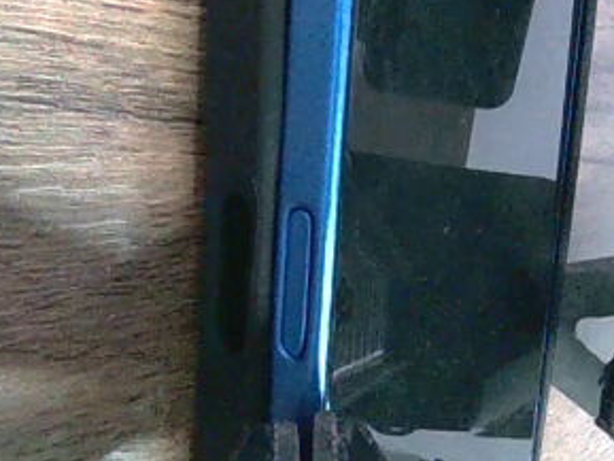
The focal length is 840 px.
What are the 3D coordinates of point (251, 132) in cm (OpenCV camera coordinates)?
(-0.6, -1.1, 9.1)

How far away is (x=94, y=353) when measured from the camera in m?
0.09

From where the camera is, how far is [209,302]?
0.334 feet

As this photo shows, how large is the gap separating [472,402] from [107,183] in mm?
69

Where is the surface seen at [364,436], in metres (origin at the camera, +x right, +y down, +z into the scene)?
(0.006, 0.021, 0.088)

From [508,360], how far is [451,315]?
24mm

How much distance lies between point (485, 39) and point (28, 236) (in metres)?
0.06

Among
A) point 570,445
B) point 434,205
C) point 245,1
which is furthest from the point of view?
point 570,445

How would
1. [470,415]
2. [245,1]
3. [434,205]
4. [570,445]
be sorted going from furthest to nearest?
[570,445] → [470,415] → [434,205] → [245,1]

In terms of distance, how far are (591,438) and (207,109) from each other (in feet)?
0.53

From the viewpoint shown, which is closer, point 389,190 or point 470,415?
point 389,190

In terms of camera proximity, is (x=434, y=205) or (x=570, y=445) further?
(x=570, y=445)

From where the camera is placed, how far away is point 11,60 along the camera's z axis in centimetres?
7.8

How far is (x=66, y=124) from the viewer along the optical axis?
0.08 meters

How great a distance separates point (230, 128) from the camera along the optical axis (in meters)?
0.09

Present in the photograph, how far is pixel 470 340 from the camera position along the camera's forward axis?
0.408 feet

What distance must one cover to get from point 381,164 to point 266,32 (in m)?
0.02

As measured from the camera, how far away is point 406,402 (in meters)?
0.12

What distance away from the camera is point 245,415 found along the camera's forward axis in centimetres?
9.8

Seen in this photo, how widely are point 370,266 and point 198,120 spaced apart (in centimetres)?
2.7

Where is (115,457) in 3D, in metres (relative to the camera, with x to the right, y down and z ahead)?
(-0.022, 0.026, 0.099)

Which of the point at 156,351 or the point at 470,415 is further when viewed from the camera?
the point at 470,415

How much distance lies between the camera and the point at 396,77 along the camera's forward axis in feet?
0.31
